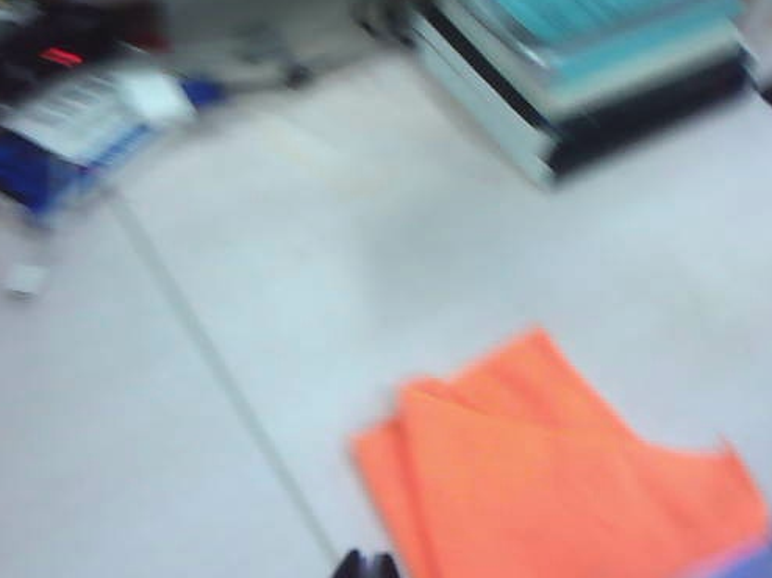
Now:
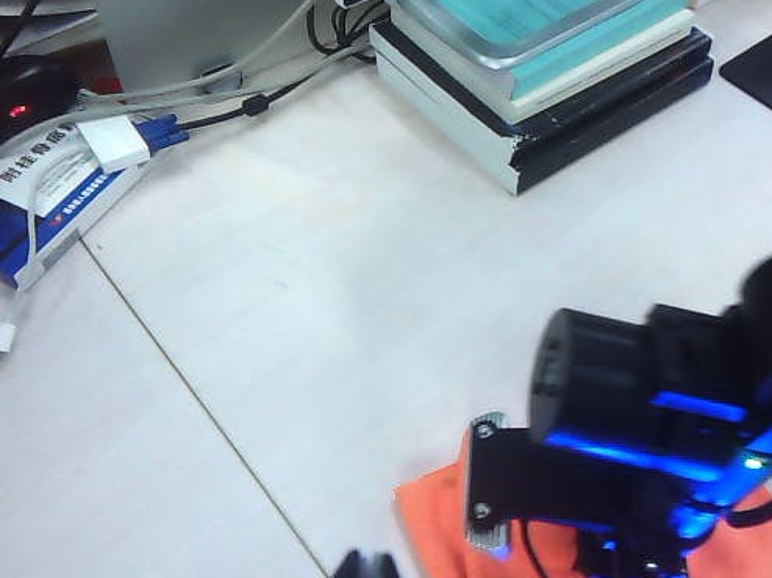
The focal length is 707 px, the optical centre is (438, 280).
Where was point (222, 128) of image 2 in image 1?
[262, 97]
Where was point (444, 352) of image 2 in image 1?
[460, 336]
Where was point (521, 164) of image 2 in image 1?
[553, 160]
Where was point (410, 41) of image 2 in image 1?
[456, 29]
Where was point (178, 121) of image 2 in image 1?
[220, 85]
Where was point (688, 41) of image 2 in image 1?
[733, 58]
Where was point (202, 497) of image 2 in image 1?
[211, 452]
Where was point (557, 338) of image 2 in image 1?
moved
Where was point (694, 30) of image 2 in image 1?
[741, 49]
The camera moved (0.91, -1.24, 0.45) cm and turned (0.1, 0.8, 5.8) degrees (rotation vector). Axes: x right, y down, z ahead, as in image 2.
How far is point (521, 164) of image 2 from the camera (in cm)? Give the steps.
In image 1: (553, 160)
Lens distortion: small
Without the rotation = (553, 160) rotated by (-0.1, -0.8, -5.8) degrees = (530, 151)
Shift in y = 151 − 164 = -13 px
Pixels from centre = 151 − 280 = -129 px
Depth = (focal length × move down − pixels from centre × move ahead) ÷ shift = (707 × (-1.24) − (-129) × 0.45) ÷ (-13) = (-876.68 − (-58.05)) ÷ (-13) = -818.63 ÷ (-13) = 63.0 cm
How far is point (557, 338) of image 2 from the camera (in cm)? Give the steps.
In image 1: it moved, so can't triangulate
Depth ≈ 30.6 cm
